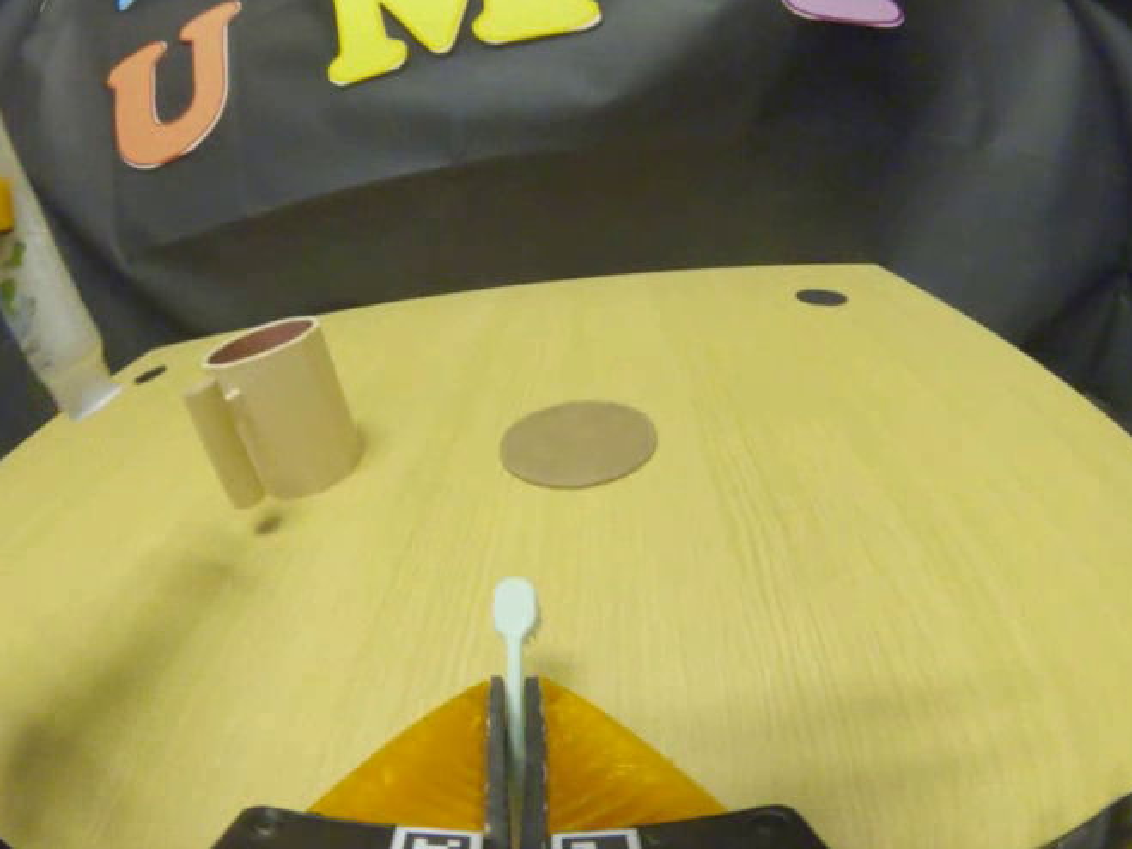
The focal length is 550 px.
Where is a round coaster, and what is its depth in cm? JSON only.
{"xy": [578, 444], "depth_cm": 33.4}
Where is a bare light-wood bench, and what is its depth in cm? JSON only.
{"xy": [797, 526], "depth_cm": 24.0}
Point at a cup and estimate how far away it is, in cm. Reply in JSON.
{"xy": [277, 408], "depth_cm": 29.4}
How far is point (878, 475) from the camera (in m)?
0.259
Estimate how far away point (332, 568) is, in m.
0.265
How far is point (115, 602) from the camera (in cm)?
25.2
